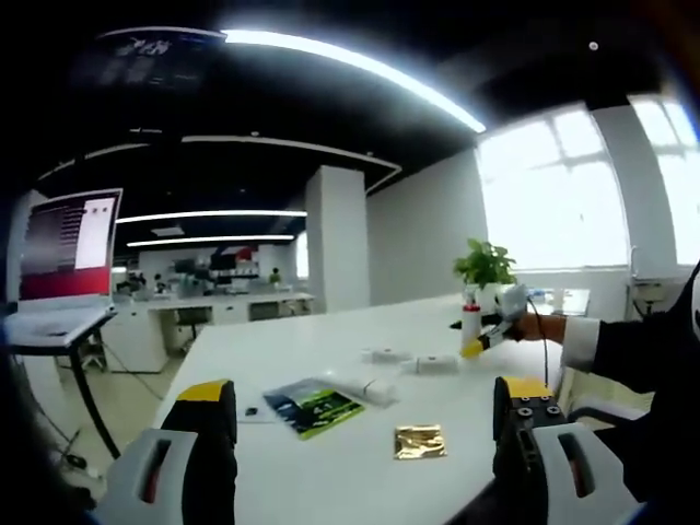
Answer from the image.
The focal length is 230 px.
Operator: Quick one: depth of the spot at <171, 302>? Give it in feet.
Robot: Roughly 6.3 feet from the viewpoint.
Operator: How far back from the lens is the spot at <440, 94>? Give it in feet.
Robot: 5.1 feet, roughly.
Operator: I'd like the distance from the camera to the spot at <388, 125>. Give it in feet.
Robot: Its depth is about 7.9 feet.
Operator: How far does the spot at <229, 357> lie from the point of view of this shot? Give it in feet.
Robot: The spot at <229, 357> sits about 1.8 feet away.
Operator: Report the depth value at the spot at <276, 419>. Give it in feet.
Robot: The camera is 0.9 feet from the spot at <276, 419>.
